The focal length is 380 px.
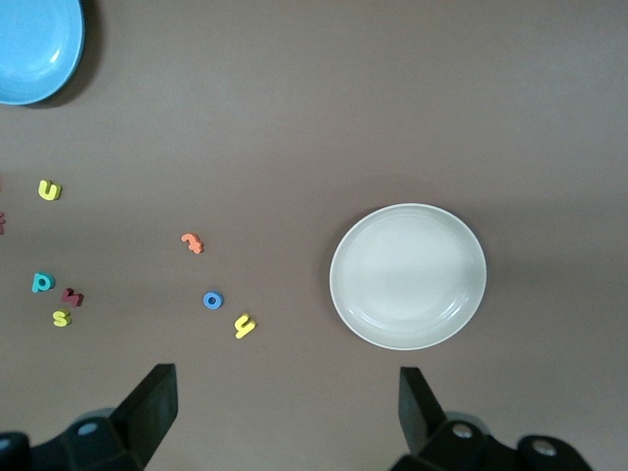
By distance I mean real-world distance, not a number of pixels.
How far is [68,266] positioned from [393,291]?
0.47 m

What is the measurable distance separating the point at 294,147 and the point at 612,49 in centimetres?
37.9

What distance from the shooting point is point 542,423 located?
0.54 m

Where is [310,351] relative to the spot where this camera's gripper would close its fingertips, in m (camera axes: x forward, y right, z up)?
(0.383, 0.002, -0.105)

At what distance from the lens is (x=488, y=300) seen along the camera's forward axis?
50.7cm

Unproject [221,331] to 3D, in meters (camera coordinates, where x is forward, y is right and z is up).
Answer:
(0.550, -0.138, -0.137)

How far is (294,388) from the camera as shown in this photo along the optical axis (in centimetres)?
56.3

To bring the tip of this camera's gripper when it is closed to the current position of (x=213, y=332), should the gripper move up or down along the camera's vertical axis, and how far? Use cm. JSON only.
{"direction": "down", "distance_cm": 7.9}

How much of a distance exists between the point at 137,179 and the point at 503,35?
0.48 m

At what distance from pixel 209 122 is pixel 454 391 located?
50.0 cm

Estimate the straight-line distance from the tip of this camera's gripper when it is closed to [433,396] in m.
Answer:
0.06

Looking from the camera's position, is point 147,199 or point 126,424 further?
point 147,199

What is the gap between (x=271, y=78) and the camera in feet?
1.52

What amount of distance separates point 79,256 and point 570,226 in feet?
2.18

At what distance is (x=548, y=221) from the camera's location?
18.74 inches

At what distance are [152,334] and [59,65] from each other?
14.90 inches

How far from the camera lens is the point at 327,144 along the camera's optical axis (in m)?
0.48

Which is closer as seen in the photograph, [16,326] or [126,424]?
[126,424]

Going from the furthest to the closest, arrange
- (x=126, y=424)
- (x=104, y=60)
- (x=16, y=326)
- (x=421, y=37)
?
(x=16, y=326), (x=104, y=60), (x=421, y=37), (x=126, y=424)

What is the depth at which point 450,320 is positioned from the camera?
50.4cm

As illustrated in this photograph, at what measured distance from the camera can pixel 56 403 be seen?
0.60m

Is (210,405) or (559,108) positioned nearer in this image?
(559,108)

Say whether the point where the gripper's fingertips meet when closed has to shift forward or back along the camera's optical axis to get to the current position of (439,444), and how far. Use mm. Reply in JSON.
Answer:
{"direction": "back", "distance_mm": 65}

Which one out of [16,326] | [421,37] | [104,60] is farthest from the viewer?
[16,326]

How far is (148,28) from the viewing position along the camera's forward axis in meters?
0.46

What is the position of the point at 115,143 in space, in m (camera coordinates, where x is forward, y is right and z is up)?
(0.497, -0.265, 0.123)

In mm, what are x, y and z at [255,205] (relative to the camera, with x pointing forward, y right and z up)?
(502, -80, 42)
